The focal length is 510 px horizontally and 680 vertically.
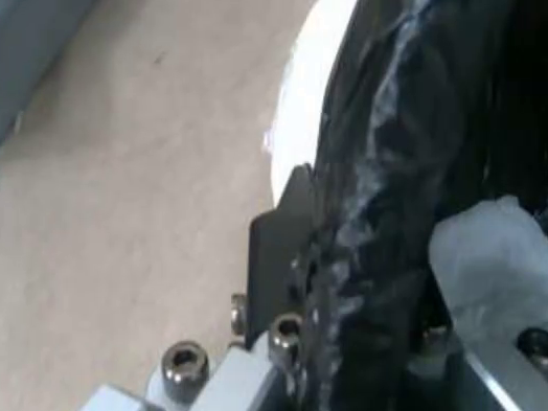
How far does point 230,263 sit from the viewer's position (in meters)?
0.496

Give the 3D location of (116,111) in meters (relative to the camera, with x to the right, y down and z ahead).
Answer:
(-0.184, -0.082, 0.592)

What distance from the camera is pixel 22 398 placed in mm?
468

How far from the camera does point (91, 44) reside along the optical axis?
2.107ft

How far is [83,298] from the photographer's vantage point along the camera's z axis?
0.502 metres

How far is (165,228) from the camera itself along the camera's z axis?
52.0cm

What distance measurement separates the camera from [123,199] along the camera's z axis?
542mm

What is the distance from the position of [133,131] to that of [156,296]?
0.530ft

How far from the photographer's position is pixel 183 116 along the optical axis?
1.887 feet

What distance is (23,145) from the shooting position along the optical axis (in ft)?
1.940

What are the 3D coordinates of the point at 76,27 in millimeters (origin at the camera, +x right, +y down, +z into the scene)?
(-256, -173, 656)

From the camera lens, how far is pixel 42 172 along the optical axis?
1.875ft

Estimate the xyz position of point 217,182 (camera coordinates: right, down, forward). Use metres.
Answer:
(-0.059, -0.018, 0.534)

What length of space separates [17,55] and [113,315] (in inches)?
10.40
